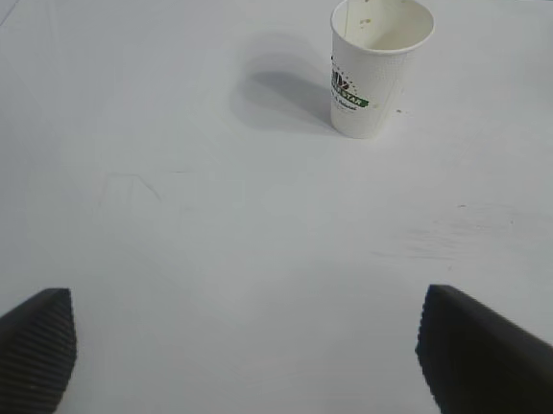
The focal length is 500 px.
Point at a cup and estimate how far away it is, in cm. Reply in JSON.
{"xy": [381, 26], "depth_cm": 45.1}
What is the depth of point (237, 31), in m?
0.591
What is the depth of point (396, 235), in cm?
41.4
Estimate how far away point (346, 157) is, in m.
0.468
